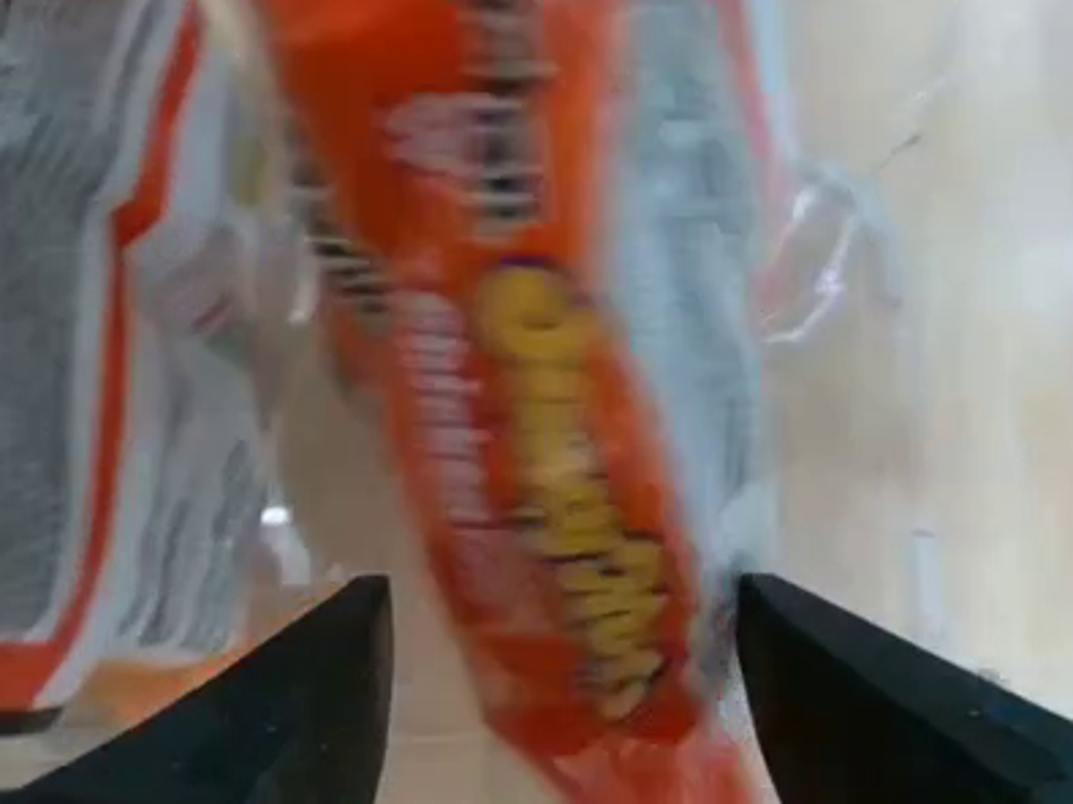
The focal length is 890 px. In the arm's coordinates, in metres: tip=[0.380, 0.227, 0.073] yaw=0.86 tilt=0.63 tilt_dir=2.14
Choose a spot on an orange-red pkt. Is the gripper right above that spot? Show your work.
Orange-red pkt: pixel (541, 370)
Going straight down, the gripper lands at: (578, 606)
Error right in the picture ≈ -0.011 m
Error up in the picture ≈ 0.022 m
Picture right, in the arm's axes = (cos(yaw), sin(yaw)) = (cos(0.86), sin(0.86)) = (0.652, 0.758)
Picture up, in the arm's axes = (-sin(yaw), cos(yaw)) = (-0.758, 0.652)
Move = error right × picture right + error up × picture up = -0.011 × (0.652, 0.758) + 0.022 × (-0.758, 0.652) = (-0.024, 0.006) m
Goal = tip + move = (0.380, 0.227) + (-0.024, 0.006) = (0.356, 0.233) m
Length of the move = √((-0.024)² + 0.006²) = 0.025 m
Lined up (within 0.02 m)? 0.025 ≥ 0.02, so no
